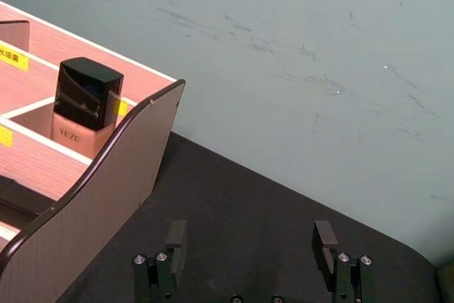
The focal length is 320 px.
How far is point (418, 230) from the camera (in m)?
0.454
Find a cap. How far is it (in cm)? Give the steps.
Position in the image: (87, 98)
Endpoints: (83, 125), (93, 61)
Size in the image = √((93 − 83)² + (125 − 61)²) = 65 px
Physical size ≈ 4.8 cm
Depth = focal length × physical size ÷ size in the image = 320 × 4.8 ÷ 65 = 23.6 cm
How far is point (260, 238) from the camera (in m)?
0.350
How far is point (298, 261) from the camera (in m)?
0.340
